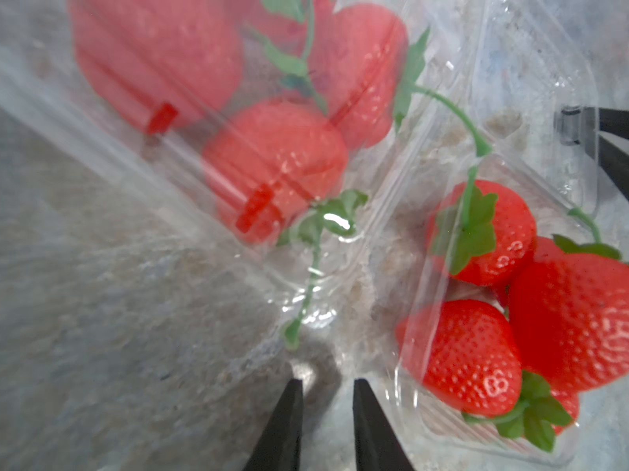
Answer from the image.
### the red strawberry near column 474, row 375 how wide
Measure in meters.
Approximately 0.039 m

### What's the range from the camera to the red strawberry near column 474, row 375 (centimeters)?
Approximately 9.1 cm

